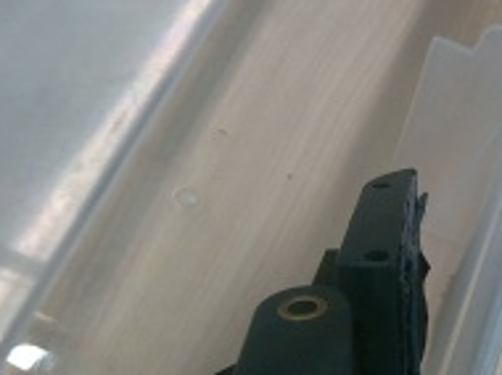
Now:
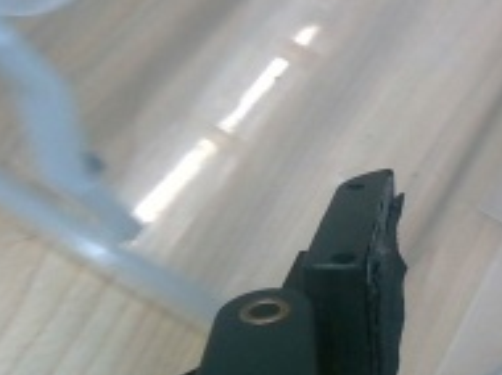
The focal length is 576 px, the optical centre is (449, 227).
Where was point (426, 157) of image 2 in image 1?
[308, 148]
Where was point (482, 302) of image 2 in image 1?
hidden
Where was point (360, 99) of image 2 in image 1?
[210, 80]
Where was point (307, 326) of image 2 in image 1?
on the gripper
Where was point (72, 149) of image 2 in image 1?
out of view
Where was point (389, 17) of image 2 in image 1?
out of view
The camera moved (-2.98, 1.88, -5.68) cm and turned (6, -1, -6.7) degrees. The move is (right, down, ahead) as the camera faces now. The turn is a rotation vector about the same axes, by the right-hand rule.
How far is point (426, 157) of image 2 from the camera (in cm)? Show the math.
In image 1: (308, 148)
Lens distortion: small
Corrected for the turn = (308, 148) rotated by (-6, 1, 6.7) degrees = (326, 194)
Shift in x = 326 - 426 = -100 px
Pixels from centre = 326 - 449 = -123 px
Depth = (focal length * move right - pixels from centre * move ahead) / shift = (576 * (-2.98) - (-123) * (-5.68)) / (-100) = (-1716.48 - 698.64) / (-100) = -2415.12 / (-100) = 24.2 cm
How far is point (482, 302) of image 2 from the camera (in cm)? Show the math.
In image 1: hidden, so can't triangulate
Depth ~ 22.4 cm
